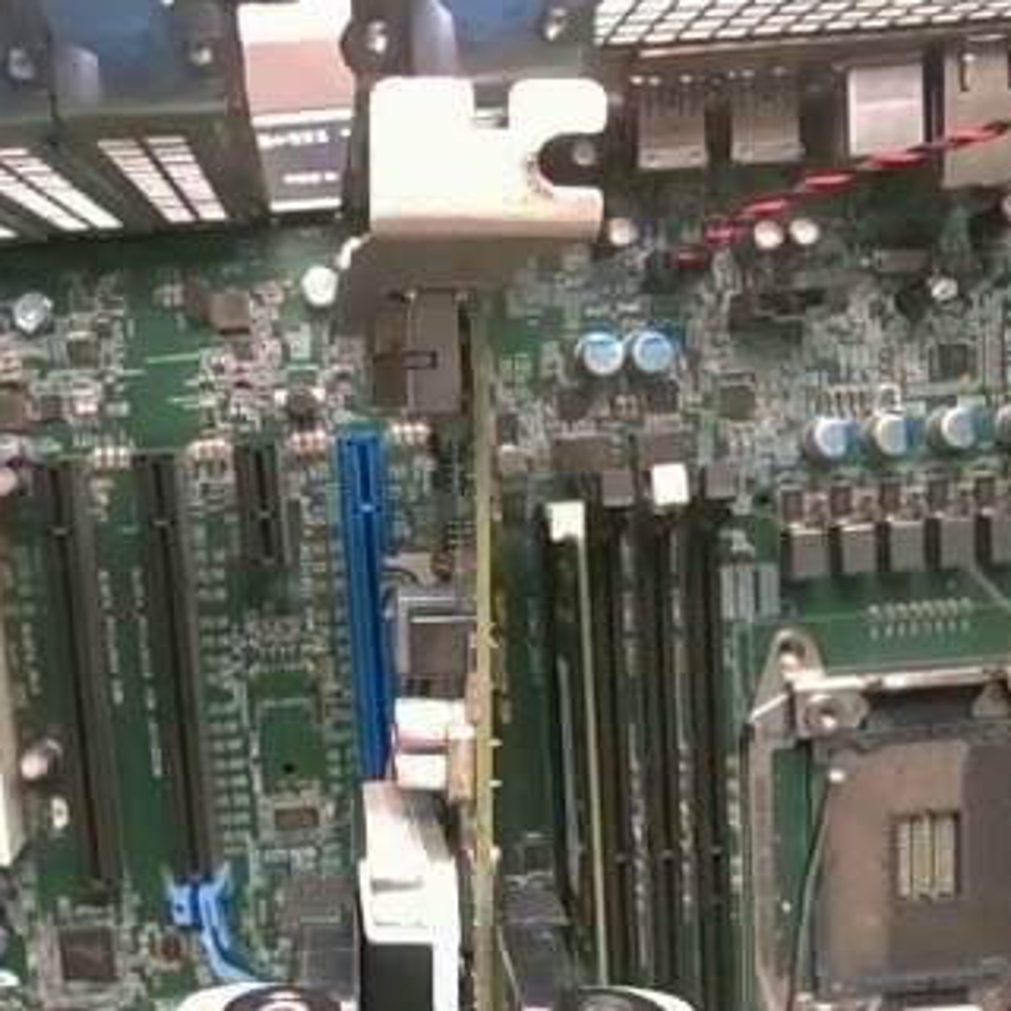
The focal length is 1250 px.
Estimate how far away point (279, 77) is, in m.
0.143
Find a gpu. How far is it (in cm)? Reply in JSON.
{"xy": [415, 965], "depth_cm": 12.8}
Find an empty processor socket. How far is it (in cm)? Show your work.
Pixel: (927, 854)
Edges: (930, 734), (930, 987)
Span in pixels = 987 − 734 = 253 px
True span ≈ 5.6 cm
Depth = focal length × true span ÷ span in pixels = 1250 × 5.6 ÷ 253 = 27.7 cm
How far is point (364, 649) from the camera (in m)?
0.251
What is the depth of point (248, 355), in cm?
25.2
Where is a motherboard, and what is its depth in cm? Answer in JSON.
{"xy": [857, 396], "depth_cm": 25.6}
